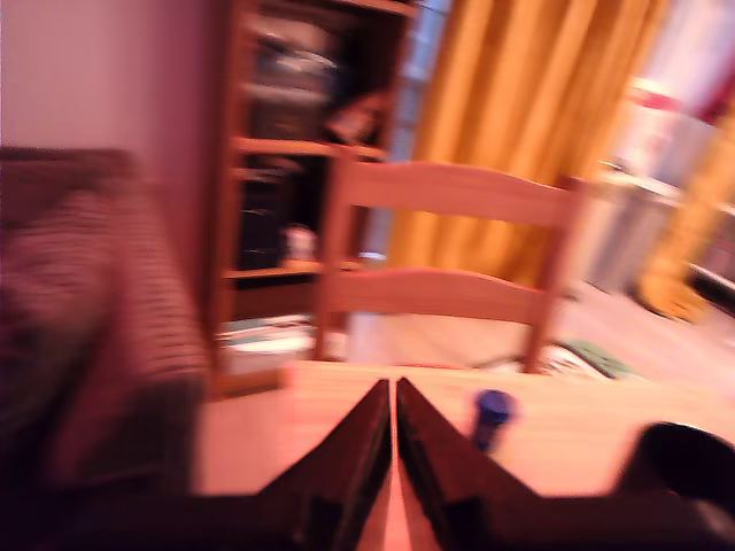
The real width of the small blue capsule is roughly 25 millimetres.
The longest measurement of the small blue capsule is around 49 millimetres.
